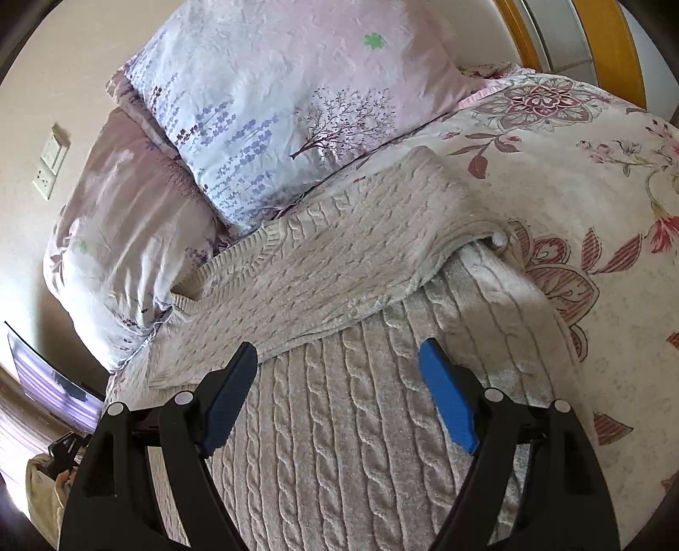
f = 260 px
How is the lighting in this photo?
Bright and fairly even indoor light
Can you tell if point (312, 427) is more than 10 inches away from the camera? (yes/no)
No
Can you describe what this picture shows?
A robot gripper's two black jaws with blue pads reach toward a beige knit sweater lying on a bed with floral bedding and two pillows.
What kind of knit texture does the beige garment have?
Cable knit
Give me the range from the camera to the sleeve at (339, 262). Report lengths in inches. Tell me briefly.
Depth: 7.9 inches.
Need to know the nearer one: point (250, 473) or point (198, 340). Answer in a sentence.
Point (250, 473) is closest.
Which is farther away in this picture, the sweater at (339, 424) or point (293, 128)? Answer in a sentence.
Point (293, 128) is deeper.
